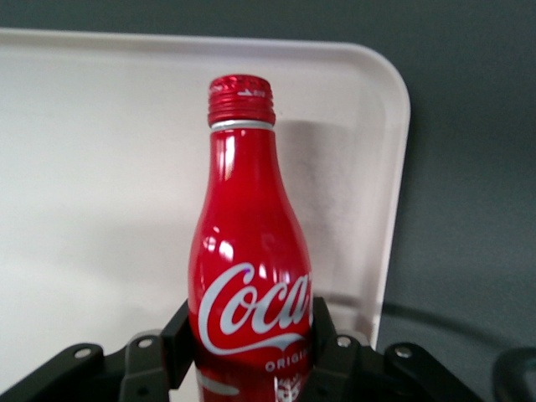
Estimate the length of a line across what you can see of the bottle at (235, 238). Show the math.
Real size ≈ 3.9 cm
Edges: (193, 238), (303, 238)
Size in the image = 303 − 193 = 110 px
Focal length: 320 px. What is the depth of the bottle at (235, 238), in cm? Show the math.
Distance = focal length × real size ÷ size in the image = 320 × 3.9 ÷ 110 = 11.3 cm
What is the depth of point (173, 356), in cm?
11.1
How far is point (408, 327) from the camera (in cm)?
16.8
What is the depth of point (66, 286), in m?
0.206
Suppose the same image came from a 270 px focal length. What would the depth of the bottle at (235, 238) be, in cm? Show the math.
Distance = focal length × real size ÷ size in the image = 270 × 3.9 ÷ 110 = 9.6 cm
